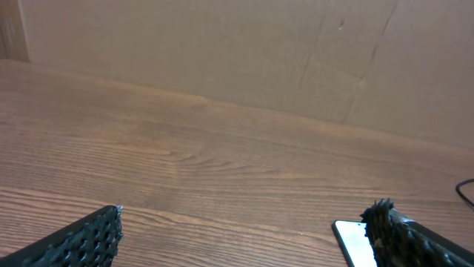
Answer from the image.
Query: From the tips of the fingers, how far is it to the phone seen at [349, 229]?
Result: ~28.4 centimetres
